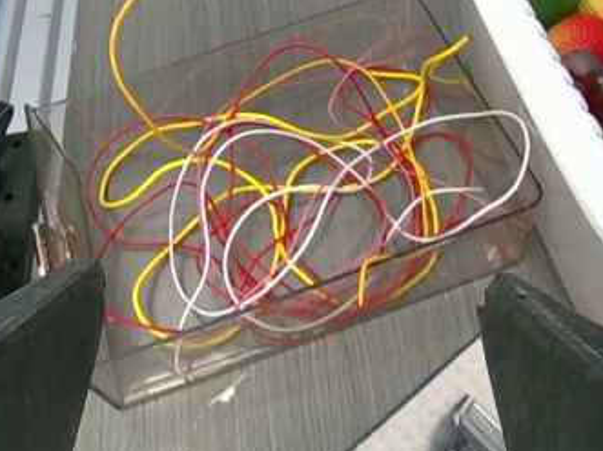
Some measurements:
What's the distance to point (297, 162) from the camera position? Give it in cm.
41.7

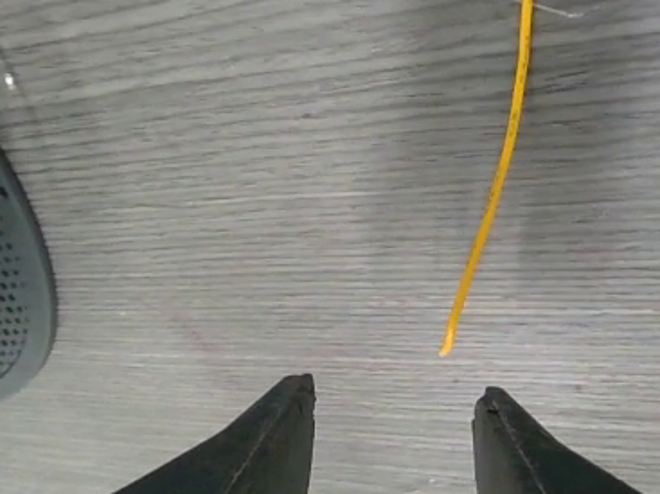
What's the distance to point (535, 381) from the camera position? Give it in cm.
18.1

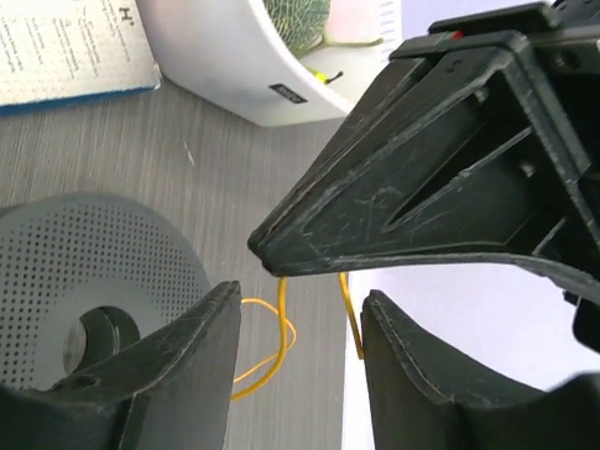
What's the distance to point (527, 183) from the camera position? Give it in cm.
15.0

